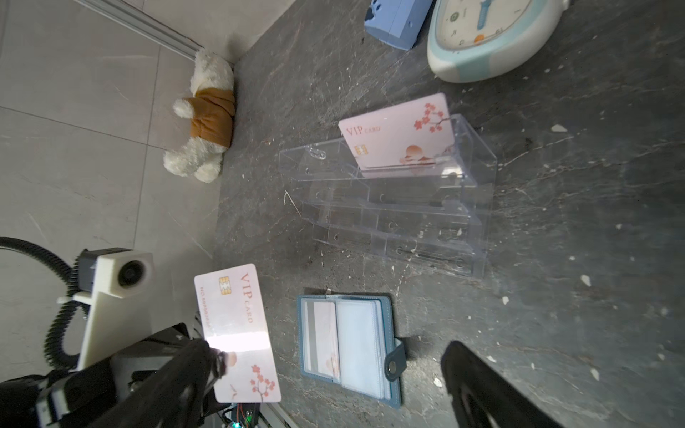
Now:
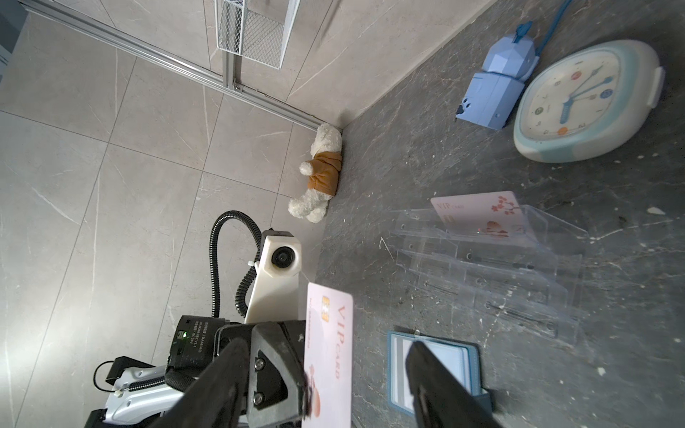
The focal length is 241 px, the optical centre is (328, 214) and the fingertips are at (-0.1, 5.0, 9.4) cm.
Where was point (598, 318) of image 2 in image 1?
[503, 247]
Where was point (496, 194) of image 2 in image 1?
[422, 101]
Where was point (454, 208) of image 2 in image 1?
[368, 133]
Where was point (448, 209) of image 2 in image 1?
[360, 135]
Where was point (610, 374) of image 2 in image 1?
[513, 302]
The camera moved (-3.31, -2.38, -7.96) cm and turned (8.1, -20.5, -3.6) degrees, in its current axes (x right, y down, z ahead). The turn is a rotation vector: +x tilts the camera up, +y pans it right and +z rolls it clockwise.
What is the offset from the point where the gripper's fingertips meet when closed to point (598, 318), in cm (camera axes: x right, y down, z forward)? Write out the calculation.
Match in image 1: (503, 247)
Lens distortion: small
Without the rotation = (503, 247) rotated by (-8.1, 20.5, 3.6) degrees = (701, 329)
Parallax in x = 701 − 598 = 103 px
Pixels from centre = 701 − 328 = 373 px
Depth = (focal length × move right − pixels from centre × move ahead) ÷ parallax = (241 × (-3.31) − 373 × (-7.96)) ÷ 103 = (-797.71 − (-2969.08)) ÷ 103 = 2171.37 ÷ 103 = 21.1 cm
Right of the camera ≈ 23.8 cm
Down from the camera ≈ 8.5 cm
From the fingertips = (right, down, depth) − fingertips = (23.8, 8.5, 21.1) − (-0.1, 5.0, 9.4) = (23.9, 3.5, 11.7) cm
If I closed now, would that point be between the fingertips? no
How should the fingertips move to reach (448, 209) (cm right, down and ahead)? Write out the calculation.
Match in image 1: (360, 135)
Lens distortion: small, but non-square pixels can throw off triangulation
Depth ≈ 25.6 cm
Right of the camera = (x − centre x) × depth ÷ focal length = (448 − 328) × 25.6 ÷ 241 = 12.7 cm
Down from the camera = (y − centre y) × depth ÷ focal length = (209 − 214) × 25.6 ÷ 241 = -0.5 cm
From the fingertips = (right, down, depth) − fingertips = (12.7, -0.5, 25.6) − (-0.1, 5.0, 9.4) = (12.8, -5.5, 16.2) cm
If I closed now, would that point be between the fingertips? no
